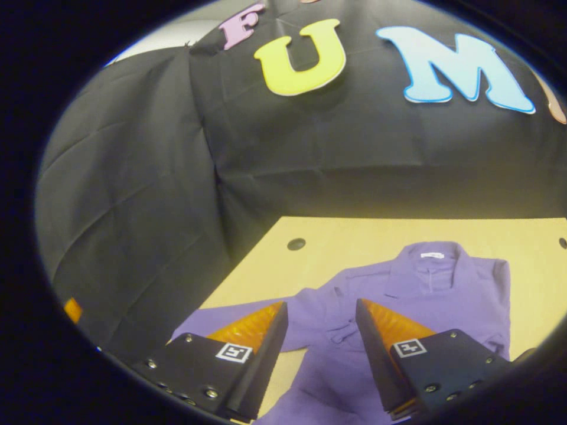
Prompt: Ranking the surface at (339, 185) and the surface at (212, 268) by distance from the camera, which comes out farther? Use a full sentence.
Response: Of the surface at (339, 185) and the surface at (212, 268), the one sitting further away is the surface at (212, 268).

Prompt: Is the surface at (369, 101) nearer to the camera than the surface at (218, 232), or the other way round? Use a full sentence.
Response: Of the two, the surface at (218, 232) and the surface at (369, 101), the one nearest the camera is the surface at (369, 101).

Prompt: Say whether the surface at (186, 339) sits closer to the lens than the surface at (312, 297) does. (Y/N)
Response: Y

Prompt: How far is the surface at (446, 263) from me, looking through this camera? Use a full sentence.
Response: The surface at (446, 263) lies at roughly 26 cm from the camera.

